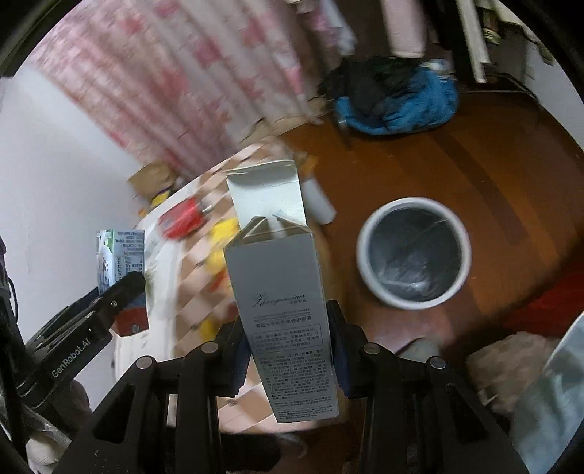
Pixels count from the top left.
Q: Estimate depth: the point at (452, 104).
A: 65.3 cm.
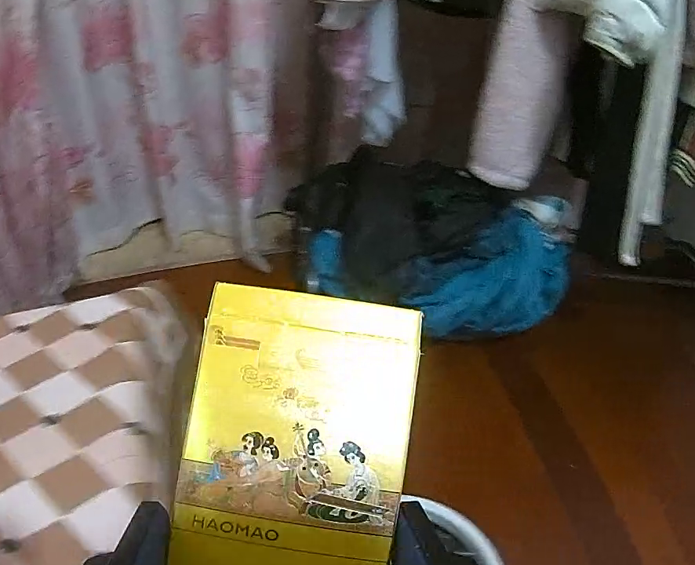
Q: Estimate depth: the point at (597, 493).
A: 78.1 cm.
